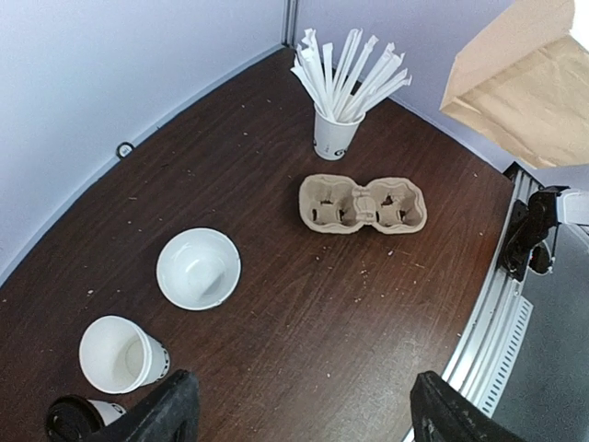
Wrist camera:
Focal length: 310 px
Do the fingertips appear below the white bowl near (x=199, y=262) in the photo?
Yes.
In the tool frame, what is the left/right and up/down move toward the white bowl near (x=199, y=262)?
Aligning the claw with the white bowl near (x=199, y=262) in gripper coordinates takes 16.0 cm to the left and 14.2 cm down.
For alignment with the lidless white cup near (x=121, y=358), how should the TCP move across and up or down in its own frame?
You'd move 23.5 cm to the left and 19.9 cm down.
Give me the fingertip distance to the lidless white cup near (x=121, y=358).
Looks like 35.0 cm.
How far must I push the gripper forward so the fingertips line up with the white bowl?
32.2 cm from the fingertips.
